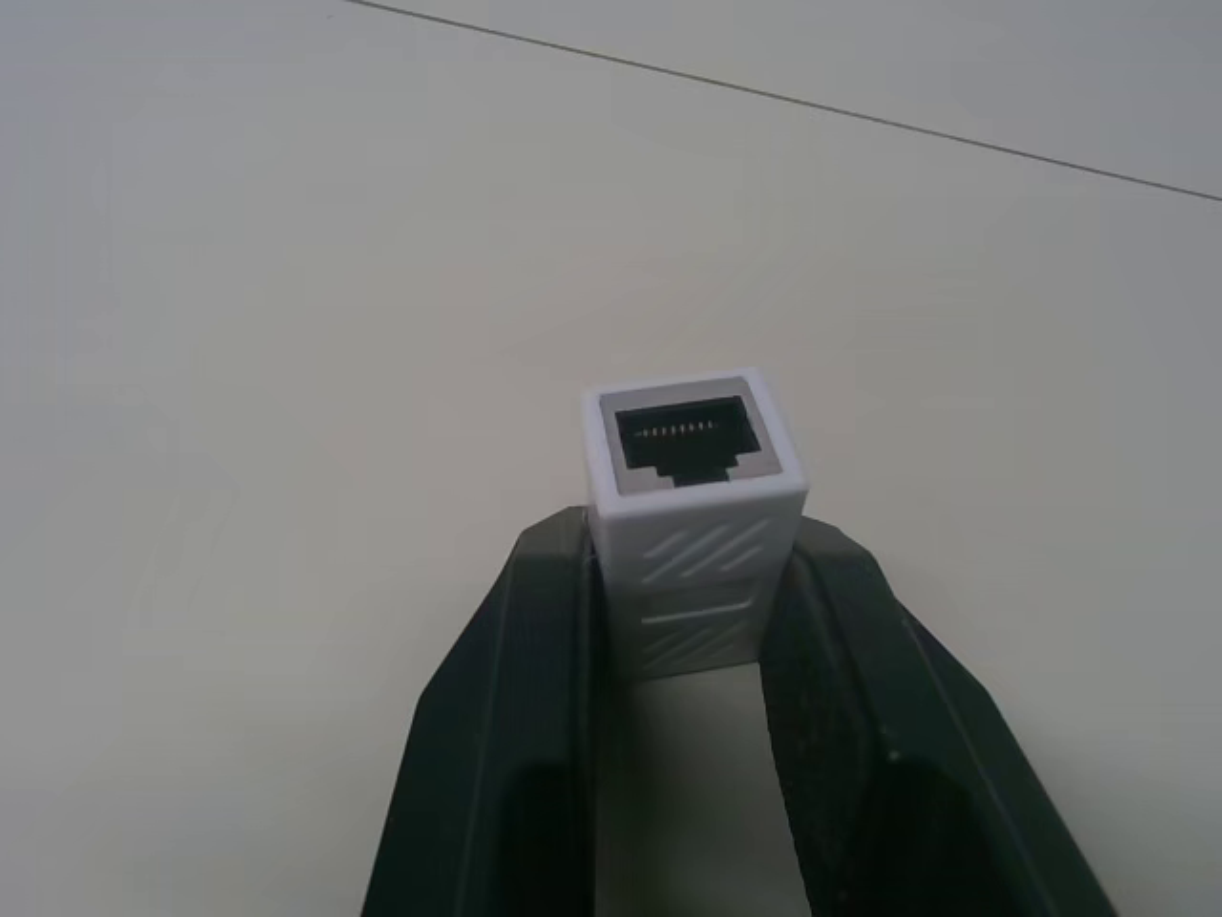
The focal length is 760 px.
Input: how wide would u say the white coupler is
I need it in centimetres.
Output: 2.0
